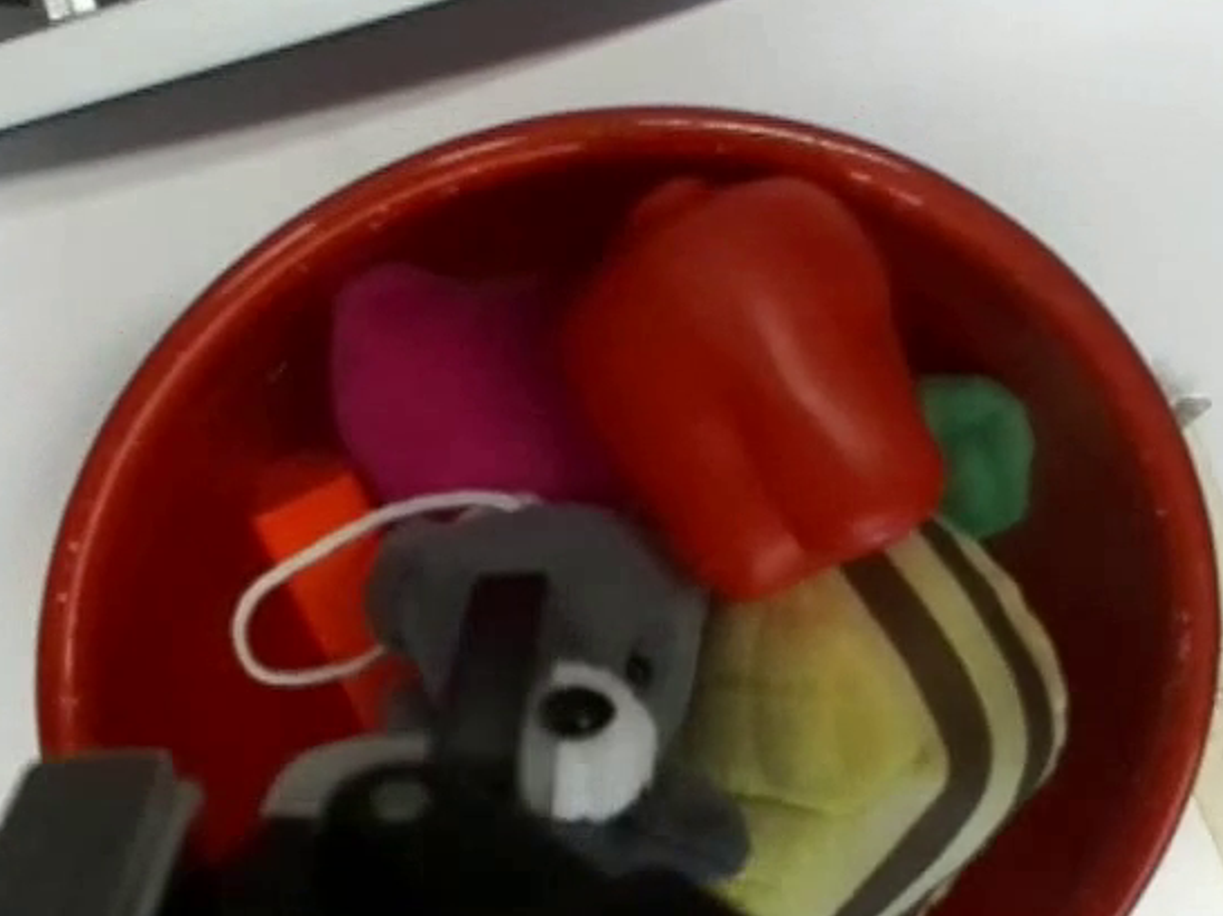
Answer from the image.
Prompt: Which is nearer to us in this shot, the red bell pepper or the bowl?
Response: red bell pepper

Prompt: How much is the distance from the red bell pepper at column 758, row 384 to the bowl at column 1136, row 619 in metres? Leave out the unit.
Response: 0.078

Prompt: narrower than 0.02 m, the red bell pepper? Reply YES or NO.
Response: NO

